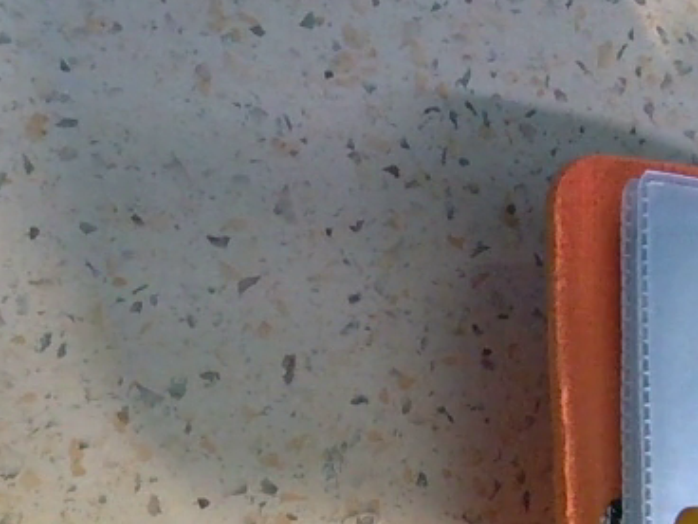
Input: Tell me how far into the scene the surface at (x=596, y=188) sits, measured from the camera.
Output: 10.1 centimeters
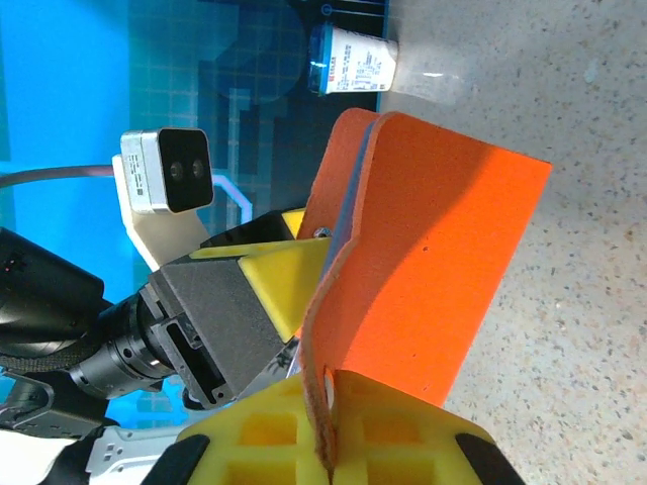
Input: Tell me how far into the scene the surface at (x=284, y=70) sits, measured from the camera.
Output: 66.1 centimeters
